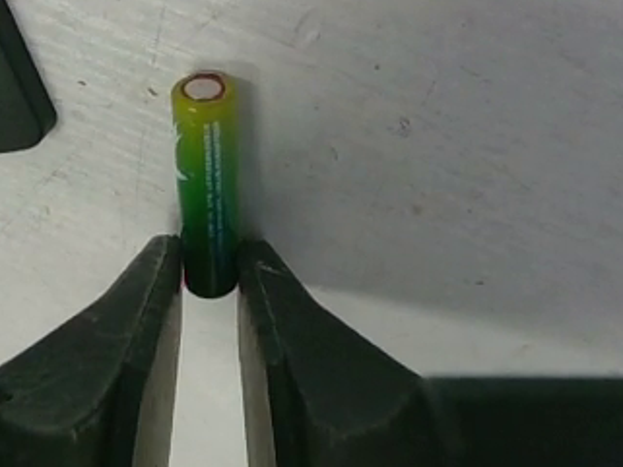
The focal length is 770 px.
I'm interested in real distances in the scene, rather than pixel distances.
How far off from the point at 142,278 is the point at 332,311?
51 millimetres

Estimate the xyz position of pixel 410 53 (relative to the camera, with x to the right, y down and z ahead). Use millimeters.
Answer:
(14, -26, 111)

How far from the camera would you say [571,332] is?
0.146 meters

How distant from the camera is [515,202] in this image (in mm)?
127

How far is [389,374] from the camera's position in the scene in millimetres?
84

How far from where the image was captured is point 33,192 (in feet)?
0.498

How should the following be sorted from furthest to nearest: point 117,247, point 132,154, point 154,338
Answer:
point 117,247 > point 132,154 > point 154,338

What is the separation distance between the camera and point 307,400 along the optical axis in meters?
0.073

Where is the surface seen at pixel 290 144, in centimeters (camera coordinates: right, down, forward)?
(-0.4, -1.5, 12.8)

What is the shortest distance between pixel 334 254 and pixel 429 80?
43mm

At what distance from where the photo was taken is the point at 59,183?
0.486 feet

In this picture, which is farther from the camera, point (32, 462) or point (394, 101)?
point (394, 101)

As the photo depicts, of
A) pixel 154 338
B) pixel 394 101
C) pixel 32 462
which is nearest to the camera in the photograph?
pixel 32 462

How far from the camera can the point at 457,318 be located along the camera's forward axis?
0.493ft

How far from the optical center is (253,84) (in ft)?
0.397

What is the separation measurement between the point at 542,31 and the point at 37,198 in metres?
0.102

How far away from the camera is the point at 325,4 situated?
0.355ft

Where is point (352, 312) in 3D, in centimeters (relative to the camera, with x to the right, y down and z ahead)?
(0.8, 1.5, 15.6)

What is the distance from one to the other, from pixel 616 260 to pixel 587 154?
0.023 m

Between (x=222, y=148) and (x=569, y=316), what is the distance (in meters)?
0.069

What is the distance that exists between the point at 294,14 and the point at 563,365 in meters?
0.086

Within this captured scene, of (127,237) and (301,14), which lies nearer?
(301,14)
